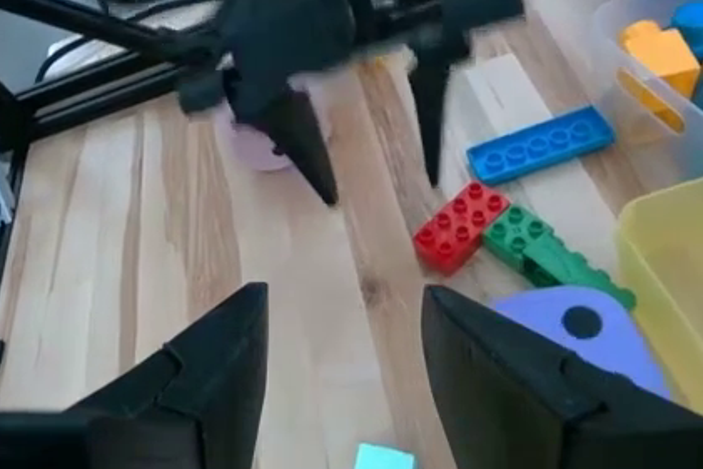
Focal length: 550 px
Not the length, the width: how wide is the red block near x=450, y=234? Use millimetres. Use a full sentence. The real-world width of the red block near x=450, y=234 is close to 33 mm.
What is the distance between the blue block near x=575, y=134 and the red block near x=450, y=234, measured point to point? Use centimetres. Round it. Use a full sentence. From the blue block near x=575, y=134 to the red block near x=450, y=234 it is 12 cm.
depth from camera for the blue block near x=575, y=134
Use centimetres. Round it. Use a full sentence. The blue block near x=575, y=134 has a depth from the camera of 38 cm.
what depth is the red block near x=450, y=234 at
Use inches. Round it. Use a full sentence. The red block near x=450, y=234 appears at a camera distance of 14 in.
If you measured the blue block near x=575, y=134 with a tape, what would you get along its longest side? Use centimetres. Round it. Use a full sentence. The longest visible dimension of the blue block near x=575, y=134 is 10 cm.
